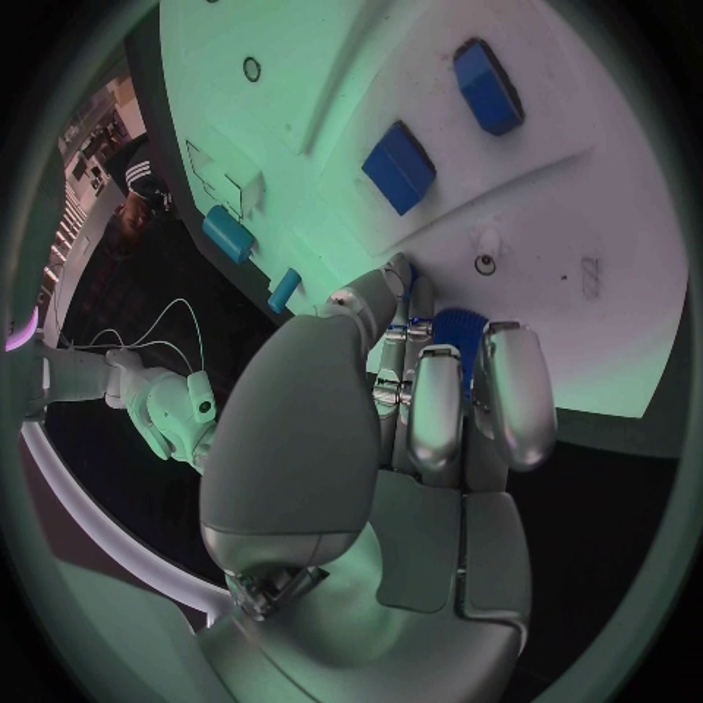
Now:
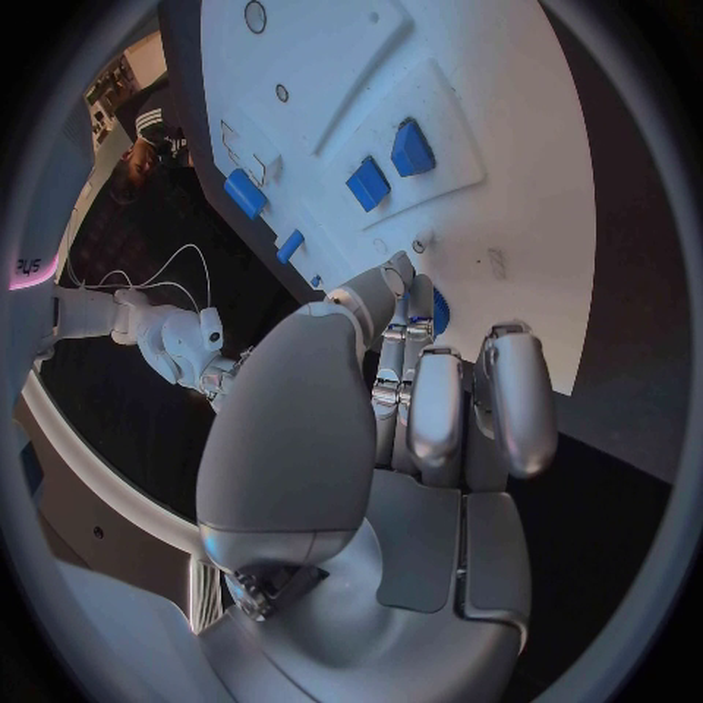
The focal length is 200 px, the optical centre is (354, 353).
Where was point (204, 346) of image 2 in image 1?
[194, 418]
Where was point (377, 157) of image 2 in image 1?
[411, 120]
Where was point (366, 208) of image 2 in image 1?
[400, 209]
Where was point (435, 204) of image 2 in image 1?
[508, 194]
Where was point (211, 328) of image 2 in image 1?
[201, 397]
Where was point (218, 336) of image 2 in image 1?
[209, 405]
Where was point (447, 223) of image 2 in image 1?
[524, 223]
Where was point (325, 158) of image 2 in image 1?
[321, 154]
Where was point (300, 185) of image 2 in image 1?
[290, 206]
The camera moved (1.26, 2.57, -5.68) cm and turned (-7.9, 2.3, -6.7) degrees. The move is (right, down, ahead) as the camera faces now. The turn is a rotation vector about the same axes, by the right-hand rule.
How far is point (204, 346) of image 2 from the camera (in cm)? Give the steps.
Same point in image 1: (194, 418)
Lens distortion: too large to triangulate
Estimated depth ≈ 28.2 cm
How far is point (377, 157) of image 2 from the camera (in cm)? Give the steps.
Same point in image 1: (411, 120)
Lens distortion: too large to triangulate
Estimated depth ≈ 9.8 cm
